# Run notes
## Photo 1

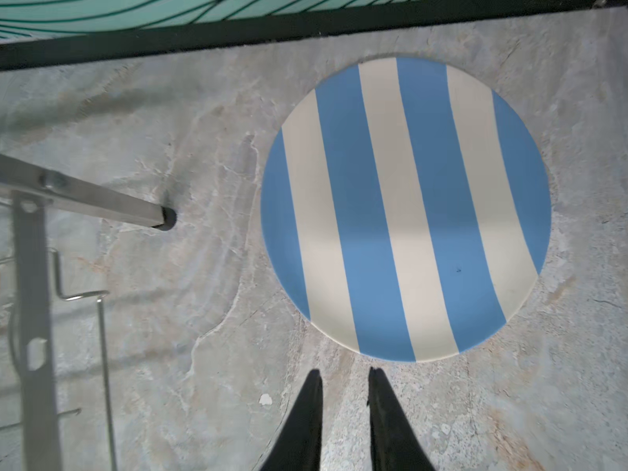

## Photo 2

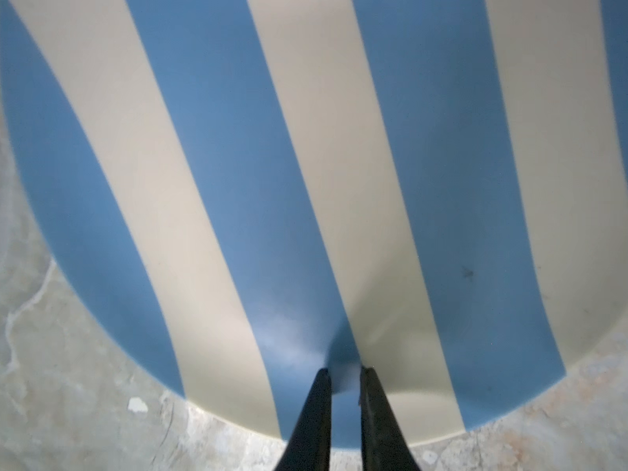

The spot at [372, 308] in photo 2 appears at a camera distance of 9.5 cm.
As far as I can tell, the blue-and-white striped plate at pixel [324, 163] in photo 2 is 8.9 cm from the camera.
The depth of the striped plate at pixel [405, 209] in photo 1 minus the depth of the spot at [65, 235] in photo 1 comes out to -2.8 cm.
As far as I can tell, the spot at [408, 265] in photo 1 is 18.1 cm from the camera.
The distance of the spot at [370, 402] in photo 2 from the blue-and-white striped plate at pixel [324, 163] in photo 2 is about 6.9 cm.
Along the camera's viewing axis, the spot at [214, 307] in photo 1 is 19.8 cm out.
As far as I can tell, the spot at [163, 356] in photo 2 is 11.5 cm from the camera.
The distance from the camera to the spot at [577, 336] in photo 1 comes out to 16.5 cm.
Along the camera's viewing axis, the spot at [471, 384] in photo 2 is 9.5 cm out.
